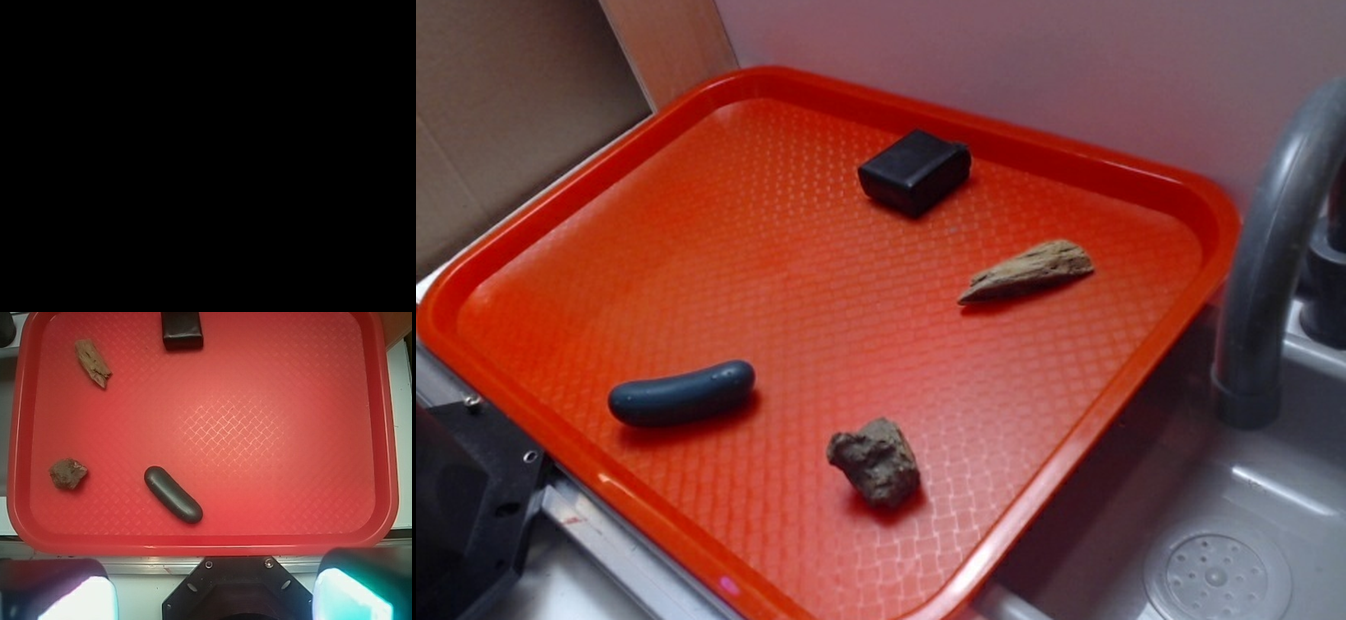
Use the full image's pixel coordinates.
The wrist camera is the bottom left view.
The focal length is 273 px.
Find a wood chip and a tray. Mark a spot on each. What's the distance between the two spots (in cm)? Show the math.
Wood chip: pixel (93, 361), depth ~ 30.1 cm
Tray: pixel (202, 540), depth ~ 28.1 cm
Gap across the image ~ 23.3 cm
Depth gap = 30.1 - 28.1 = 2.0 cm
Total distance = sqrt(gap across the image**2 + depth gap**2) = sqrt(23.3**2 + 2.0**2) = 23.4 cm
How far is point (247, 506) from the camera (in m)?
0.289
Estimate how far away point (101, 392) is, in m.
0.306
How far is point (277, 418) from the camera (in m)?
0.298
